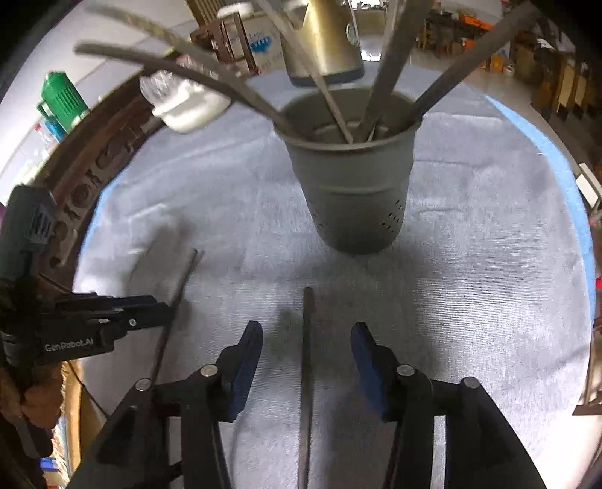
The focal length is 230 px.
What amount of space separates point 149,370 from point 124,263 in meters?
0.156

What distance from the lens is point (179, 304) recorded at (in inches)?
7.40

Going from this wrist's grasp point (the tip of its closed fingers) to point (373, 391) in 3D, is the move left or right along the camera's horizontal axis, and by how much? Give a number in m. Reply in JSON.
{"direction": "right", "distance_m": 0.026}

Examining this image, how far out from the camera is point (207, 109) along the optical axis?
32.7cm

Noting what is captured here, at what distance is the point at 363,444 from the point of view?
112 millimetres

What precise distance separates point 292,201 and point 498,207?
0.658 feet

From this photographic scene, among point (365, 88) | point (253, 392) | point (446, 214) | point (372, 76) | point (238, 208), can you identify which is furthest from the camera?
point (372, 76)

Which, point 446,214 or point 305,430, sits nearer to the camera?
point 305,430

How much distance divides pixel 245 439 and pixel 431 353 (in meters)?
0.142

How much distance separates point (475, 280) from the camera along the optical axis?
137 millimetres

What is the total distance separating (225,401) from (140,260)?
24.1cm

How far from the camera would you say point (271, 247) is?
19.1 centimetres

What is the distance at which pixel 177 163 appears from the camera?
1.021ft

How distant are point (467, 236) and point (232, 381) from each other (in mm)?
190

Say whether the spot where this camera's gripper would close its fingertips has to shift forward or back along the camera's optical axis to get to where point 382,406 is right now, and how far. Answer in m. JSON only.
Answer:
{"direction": "back", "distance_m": 0.062}

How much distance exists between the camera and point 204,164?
0.928 feet

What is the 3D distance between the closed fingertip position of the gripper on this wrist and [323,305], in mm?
33

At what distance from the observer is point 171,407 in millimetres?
62

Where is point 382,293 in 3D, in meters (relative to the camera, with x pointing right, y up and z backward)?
(0.054, -0.019, -0.153)

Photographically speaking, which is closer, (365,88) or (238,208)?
(365,88)

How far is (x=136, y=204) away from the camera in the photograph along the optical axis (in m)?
0.294

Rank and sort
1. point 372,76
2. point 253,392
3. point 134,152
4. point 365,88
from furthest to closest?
point 134,152 → point 372,76 → point 253,392 → point 365,88

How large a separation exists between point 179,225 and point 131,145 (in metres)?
0.430

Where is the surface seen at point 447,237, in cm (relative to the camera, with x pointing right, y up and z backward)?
(11.4, 2.2, -15.8)

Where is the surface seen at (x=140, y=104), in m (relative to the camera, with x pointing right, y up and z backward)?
(-0.428, 0.420, -0.377)

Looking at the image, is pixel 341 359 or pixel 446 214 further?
pixel 446 214

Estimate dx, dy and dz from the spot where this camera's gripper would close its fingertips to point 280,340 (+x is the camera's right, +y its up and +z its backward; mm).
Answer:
(-18, -16, -26)
